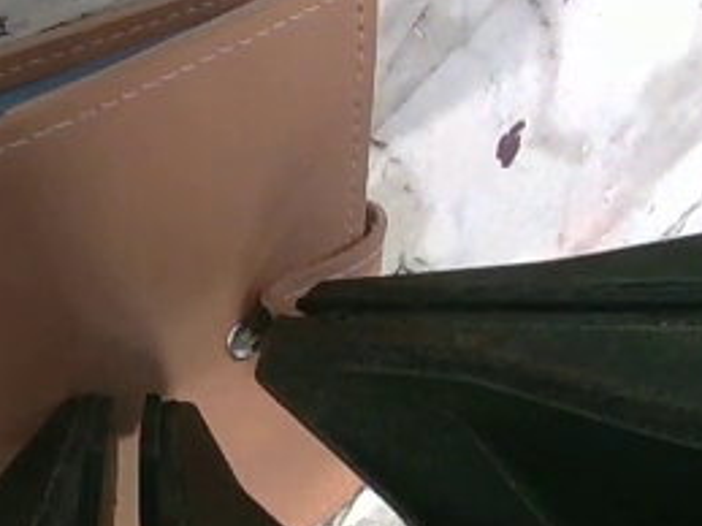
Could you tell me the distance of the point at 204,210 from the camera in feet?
0.452

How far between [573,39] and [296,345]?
103 millimetres

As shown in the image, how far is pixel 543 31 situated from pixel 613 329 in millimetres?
109

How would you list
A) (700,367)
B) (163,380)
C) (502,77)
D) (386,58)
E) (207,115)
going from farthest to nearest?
1. (502,77)
2. (386,58)
3. (163,380)
4. (207,115)
5. (700,367)

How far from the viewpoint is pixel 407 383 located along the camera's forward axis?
5.25 inches

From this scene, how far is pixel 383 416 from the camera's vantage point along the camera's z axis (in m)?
0.140

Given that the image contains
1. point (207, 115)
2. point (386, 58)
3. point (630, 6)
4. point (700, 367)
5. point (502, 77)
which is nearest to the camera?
point (700, 367)

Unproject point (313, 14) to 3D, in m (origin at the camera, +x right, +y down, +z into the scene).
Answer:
(-0.005, -0.031, 0.135)

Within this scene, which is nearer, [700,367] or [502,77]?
[700,367]

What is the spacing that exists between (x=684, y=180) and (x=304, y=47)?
0.174m

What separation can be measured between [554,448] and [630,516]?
0.40 inches

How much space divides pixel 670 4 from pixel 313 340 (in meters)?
0.137

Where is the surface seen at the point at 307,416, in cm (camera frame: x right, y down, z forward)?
(-0.6, 2.2, 15.3)

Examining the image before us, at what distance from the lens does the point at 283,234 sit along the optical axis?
0.502 ft

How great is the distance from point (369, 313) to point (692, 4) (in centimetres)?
14.1

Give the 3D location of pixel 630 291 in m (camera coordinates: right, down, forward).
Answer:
(0.029, 0.003, 0.120)

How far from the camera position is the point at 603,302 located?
121 millimetres

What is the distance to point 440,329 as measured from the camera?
130mm

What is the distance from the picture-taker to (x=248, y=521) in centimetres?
9.7

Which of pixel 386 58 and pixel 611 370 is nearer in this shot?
pixel 611 370

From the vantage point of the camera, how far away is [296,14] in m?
0.134

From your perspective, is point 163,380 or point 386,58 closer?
point 163,380

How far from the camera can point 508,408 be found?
0.401 feet
